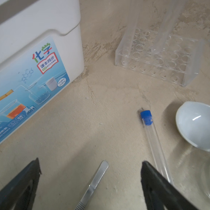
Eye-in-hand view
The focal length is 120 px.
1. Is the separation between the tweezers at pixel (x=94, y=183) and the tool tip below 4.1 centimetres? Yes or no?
No.
